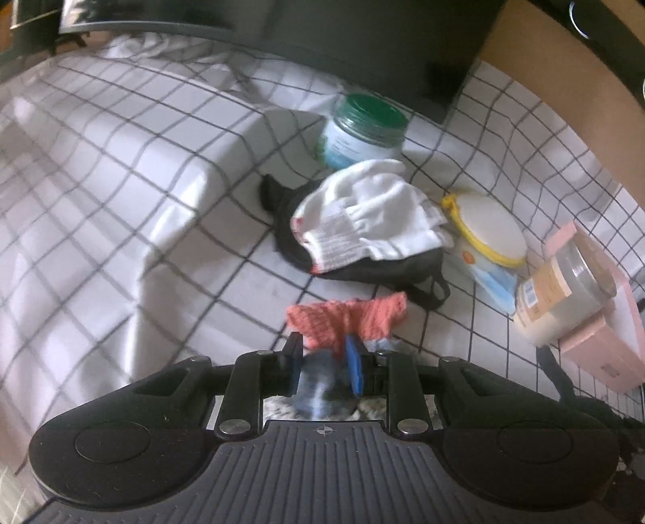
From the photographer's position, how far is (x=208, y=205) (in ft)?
0.679

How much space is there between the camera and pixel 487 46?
275mm

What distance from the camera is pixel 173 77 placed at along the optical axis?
0.251 meters

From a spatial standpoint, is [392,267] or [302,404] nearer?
[302,404]

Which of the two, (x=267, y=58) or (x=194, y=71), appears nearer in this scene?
(x=194, y=71)

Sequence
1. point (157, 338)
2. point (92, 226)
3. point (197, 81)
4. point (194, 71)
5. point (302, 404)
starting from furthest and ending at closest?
point (194, 71) > point (197, 81) > point (92, 226) > point (157, 338) > point (302, 404)

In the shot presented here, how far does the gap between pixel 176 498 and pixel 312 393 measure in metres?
0.092

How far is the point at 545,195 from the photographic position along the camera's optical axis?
35.6cm

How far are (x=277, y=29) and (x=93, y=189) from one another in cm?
25.0

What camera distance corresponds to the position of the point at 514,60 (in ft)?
0.889

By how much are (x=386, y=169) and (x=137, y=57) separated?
1.364 feet

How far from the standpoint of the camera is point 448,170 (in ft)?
1.126

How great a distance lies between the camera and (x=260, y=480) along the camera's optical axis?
44mm

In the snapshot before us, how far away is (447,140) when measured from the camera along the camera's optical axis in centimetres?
33.8

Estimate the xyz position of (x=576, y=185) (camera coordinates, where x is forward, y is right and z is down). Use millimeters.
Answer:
(316, 371, -119)

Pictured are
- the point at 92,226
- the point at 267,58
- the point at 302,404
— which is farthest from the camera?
the point at 267,58

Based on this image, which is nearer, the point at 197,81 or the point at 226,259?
the point at 226,259

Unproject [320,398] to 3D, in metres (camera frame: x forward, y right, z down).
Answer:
(0.124, -0.002, 0.058)

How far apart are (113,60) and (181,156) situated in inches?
10.18

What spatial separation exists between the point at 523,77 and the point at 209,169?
16.02 inches

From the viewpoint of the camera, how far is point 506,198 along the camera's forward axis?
346mm

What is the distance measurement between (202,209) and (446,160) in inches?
11.44

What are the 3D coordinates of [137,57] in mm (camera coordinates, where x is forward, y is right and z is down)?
(309, -284, -317)
